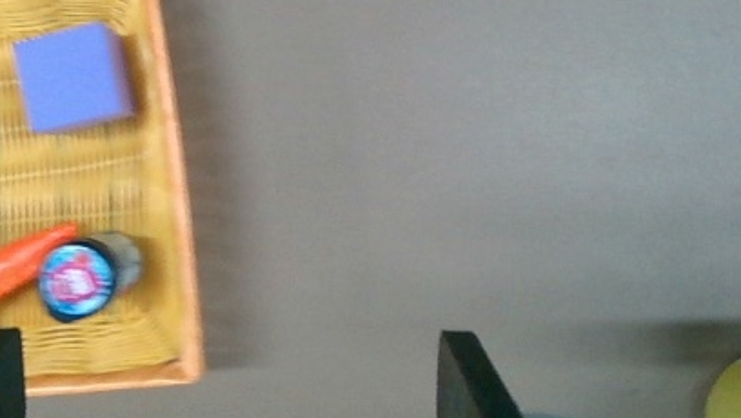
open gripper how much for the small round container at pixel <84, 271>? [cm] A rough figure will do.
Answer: About 4 cm across.
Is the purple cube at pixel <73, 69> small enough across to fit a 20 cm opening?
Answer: yes
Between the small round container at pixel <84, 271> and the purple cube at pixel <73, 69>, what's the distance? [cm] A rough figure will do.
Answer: It's about 13 cm.
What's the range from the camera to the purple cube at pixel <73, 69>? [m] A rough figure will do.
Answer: Its depth is about 0.46 m.
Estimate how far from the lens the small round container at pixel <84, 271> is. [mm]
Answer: The small round container at pixel <84, 271> sits about 425 mm away.
